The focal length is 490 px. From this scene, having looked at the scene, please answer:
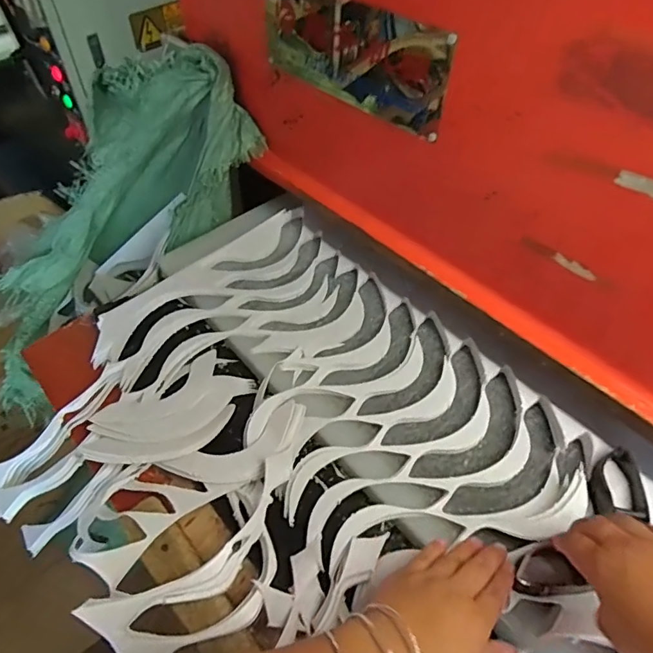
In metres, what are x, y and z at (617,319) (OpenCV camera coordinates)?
(0.354, -0.009, 0.634)

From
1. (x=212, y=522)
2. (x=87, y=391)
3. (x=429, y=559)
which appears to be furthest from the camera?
(x=87, y=391)

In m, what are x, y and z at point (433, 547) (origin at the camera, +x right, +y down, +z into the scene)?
(0.094, 0.198, 0.455)

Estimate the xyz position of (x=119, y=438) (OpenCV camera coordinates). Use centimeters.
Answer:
(-23.2, 12.5, 53.5)

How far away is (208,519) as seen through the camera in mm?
505

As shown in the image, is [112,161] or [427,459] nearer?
[427,459]

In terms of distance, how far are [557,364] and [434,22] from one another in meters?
0.348

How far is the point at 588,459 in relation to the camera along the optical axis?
531mm

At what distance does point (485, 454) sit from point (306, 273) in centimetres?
33.4

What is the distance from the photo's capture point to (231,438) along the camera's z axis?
0.573 meters

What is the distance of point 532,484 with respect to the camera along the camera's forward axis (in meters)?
0.522

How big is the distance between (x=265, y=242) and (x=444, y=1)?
403mm

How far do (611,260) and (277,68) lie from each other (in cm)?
48.3

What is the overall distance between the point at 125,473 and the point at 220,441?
106 millimetres

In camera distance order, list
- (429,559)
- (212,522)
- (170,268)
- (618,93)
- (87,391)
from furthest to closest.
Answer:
1. (170,268)
2. (87,391)
3. (212,522)
4. (429,559)
5. (618,93)

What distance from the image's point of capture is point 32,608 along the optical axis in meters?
1.291

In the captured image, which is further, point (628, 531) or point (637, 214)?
point (637, 214)

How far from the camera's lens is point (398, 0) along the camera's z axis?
1.476 feet

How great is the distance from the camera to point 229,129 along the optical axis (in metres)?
0.708

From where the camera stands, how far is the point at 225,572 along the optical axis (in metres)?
0.429

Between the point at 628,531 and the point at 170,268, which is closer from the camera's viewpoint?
the point at 628,531

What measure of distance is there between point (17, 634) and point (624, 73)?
5.560 feet

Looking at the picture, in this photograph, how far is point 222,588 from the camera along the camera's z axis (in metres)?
0.424
